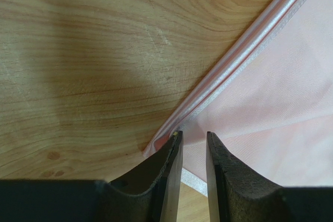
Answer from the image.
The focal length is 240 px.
How far would the fingers have to move in a straight line to touch the napkin located at (317, 82)?
[1] 4.7 inches [2] 7.7 inches
Answer: [1]
